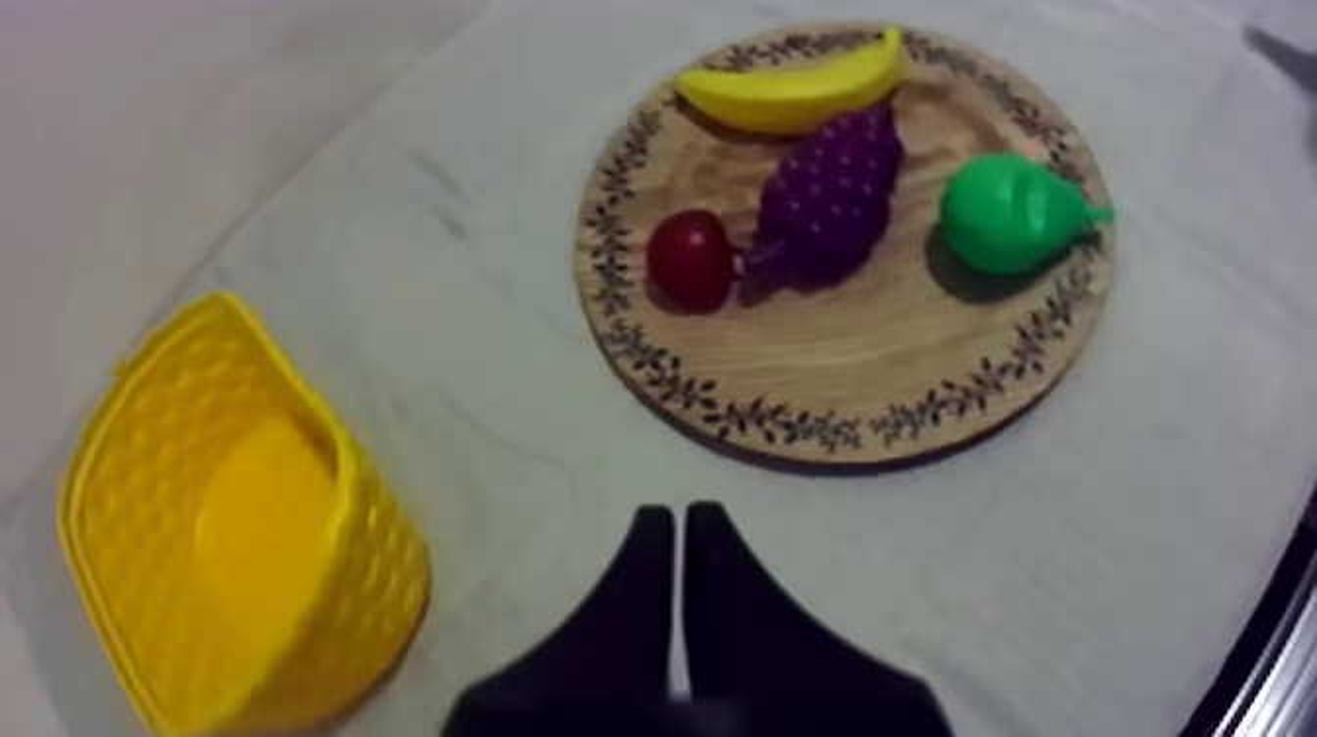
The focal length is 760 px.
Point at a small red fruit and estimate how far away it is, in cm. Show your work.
Position in the image: (688, 251)
Edges: (689, 210), (689, 310)
Size in pixels = 310 - 210 = 100 px
Physical size ≈ 5.6 cm
Depth = focal length · physical size / size in pixels = 760 · 5.6 / 100 = 42.6 cm
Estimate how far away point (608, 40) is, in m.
0.563
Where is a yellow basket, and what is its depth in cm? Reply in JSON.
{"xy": [243, 549], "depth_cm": 43.9}
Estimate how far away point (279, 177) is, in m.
0.591
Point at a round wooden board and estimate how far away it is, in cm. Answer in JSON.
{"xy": [857, 375], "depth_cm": 38.8}
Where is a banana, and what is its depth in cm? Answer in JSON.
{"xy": [784, 100], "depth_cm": 44.4}
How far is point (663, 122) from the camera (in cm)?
49.5
